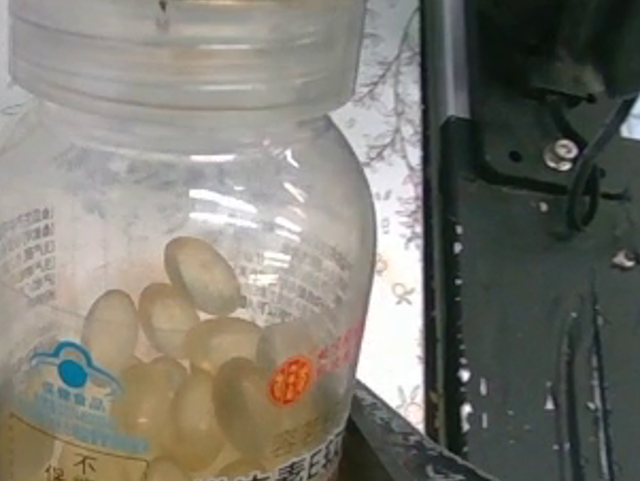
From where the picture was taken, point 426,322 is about 38.6 cm away.
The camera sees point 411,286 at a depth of 39.0 cm.
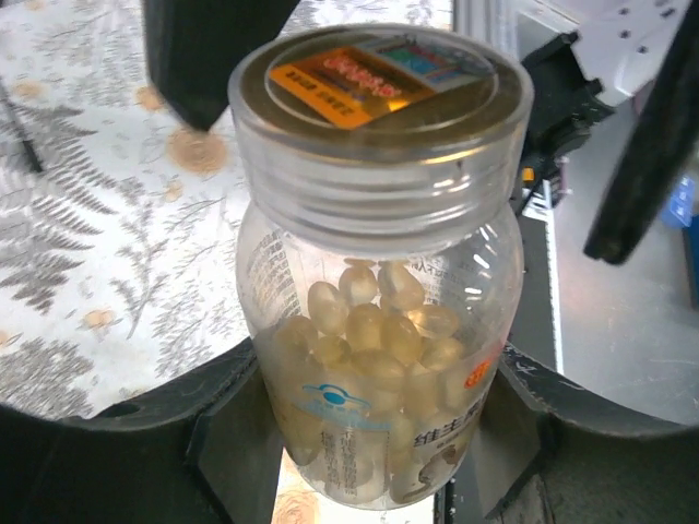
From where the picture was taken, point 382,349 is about 7.0 cm away.
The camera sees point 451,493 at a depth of 37.7 cm.
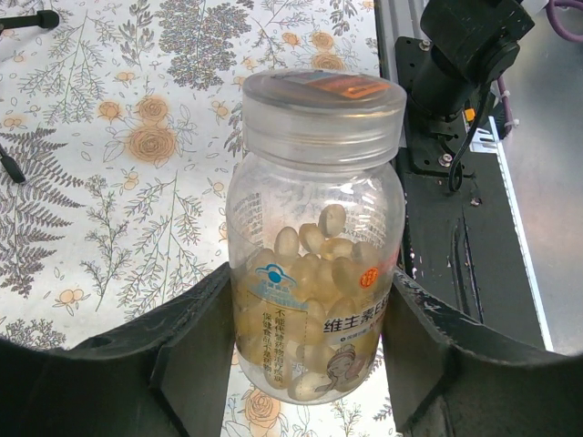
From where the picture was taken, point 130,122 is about 38.5 cm away.
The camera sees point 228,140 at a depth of 39.1 cm.
